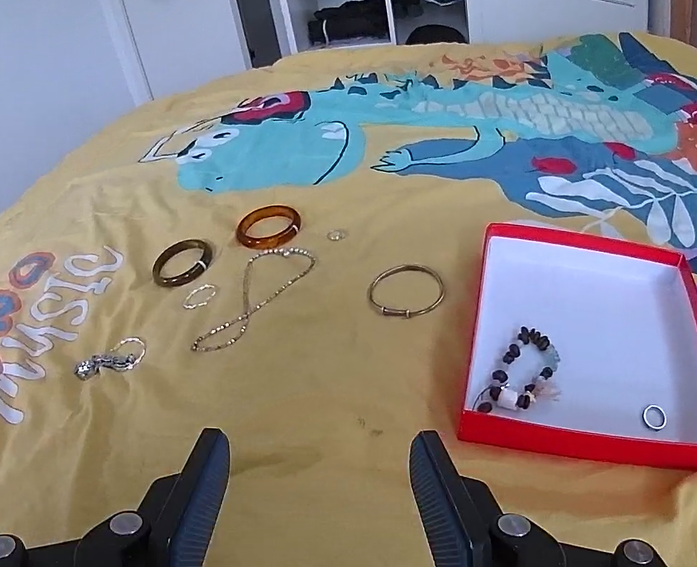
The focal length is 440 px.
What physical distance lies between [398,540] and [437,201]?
37.5 cm

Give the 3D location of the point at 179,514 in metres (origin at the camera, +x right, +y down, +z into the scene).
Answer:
(-0.033, 0.045, 0.073)

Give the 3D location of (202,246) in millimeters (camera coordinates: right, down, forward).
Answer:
(-174, -46, 505)

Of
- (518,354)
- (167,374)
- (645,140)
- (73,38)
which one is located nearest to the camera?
(518,354)

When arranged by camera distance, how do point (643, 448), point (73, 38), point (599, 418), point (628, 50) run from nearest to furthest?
point (643, 448)
point (599, 418)
point (628, 50)
point (73, 38)

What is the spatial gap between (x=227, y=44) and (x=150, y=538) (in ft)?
7.01

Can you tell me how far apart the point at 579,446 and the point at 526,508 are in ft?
0.18

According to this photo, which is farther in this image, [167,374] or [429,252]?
[429,252]

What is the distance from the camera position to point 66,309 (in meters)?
0.45

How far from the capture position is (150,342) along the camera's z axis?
1.300 feet

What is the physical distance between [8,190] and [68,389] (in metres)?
1.74

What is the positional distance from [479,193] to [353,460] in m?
0.35

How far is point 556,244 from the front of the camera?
38.4cm

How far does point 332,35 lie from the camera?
5.274ft

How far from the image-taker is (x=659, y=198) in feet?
1.51

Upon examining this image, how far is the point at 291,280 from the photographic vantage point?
0.43 m

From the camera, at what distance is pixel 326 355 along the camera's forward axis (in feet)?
1.17

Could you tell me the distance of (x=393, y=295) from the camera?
404 millimetres

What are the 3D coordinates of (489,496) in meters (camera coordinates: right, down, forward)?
(0.034, 0.049, 0.091)

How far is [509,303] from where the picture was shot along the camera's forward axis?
370mm

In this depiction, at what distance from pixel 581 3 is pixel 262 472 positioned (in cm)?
178.1

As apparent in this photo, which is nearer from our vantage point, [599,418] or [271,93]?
[599,418]

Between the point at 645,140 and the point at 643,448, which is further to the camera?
the point at 645,140
